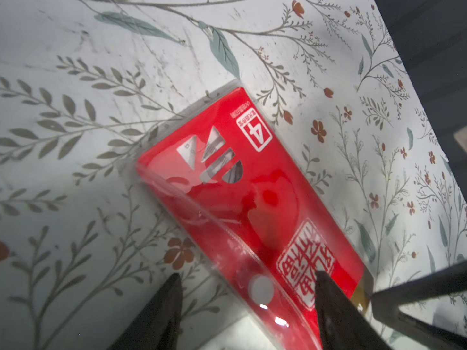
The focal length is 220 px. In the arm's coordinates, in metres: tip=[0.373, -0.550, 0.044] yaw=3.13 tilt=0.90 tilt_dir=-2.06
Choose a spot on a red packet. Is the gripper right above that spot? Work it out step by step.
Red packet: pixel (220, 172)
Spot straight below the gripper: (233, 281)
Offset right in the picture ~ -0.009 m
Offset up in the picture ~ 0.049 m
Picture right, in the arm's axes = (cos(yaw), sin(yaw)) = (cos(3.13), sin(3.13)) = (-1.000, 0.012)
Picture up, in the arm's axes = (-sin(yaw), cos(yaw)) = (-0.012, -1.000)
Move = offset right * picture right + offset up * picture up = -0.009 * (-1.000, 0.012) + 0.049 * (-0.012, -1.000) = (0.008, -0.049) m
Goal = tip + move = (0.373, -0.550) + (0.008, -0.049) = (0.381, -0.599) m
Length of the move = sqrt(0.008**2 + (-0.049)**2) = 0.050 m
Lined up (within 0.02 m)? 0.050 >= 0.02, so no
